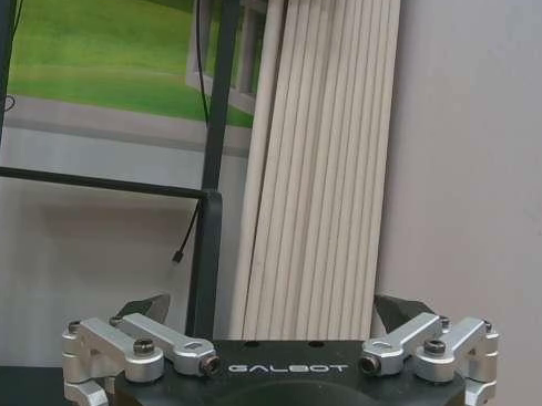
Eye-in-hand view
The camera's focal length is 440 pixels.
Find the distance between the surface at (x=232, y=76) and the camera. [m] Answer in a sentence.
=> The camera is 1.207 m from the surface at (x=232, y=76).
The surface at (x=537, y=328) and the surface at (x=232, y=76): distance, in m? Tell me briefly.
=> Roughly 0.918 m in a straight line.
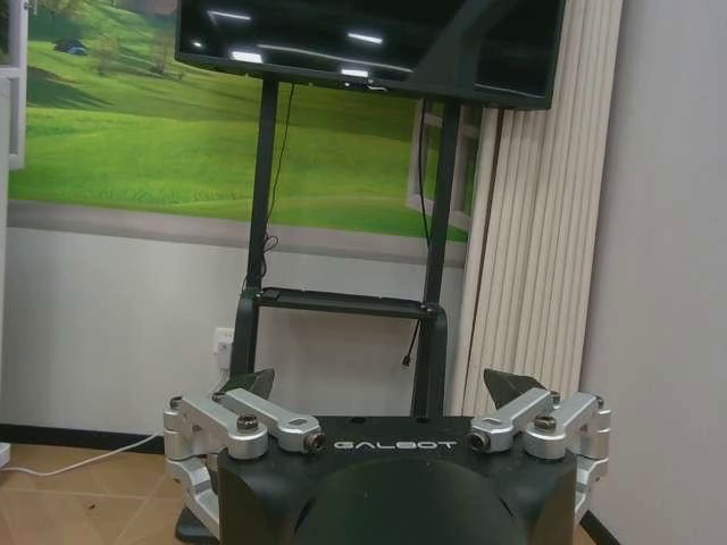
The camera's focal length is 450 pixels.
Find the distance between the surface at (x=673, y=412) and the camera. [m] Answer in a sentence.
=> The camera is 0.992 m from the surface at (x=673, y=412).
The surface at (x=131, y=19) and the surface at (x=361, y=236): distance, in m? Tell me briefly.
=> Roughly 0.936 m in a straight line.
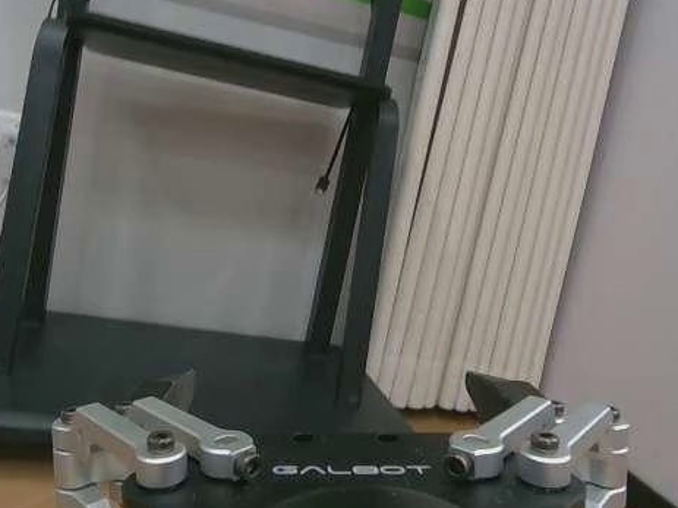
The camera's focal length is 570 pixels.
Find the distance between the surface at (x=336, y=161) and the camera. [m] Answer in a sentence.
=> The camera is 1.144 m from the surface at (x=336, y=161).
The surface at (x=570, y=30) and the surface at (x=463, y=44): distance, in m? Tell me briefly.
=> Roughly 0.214 m in a straight line.
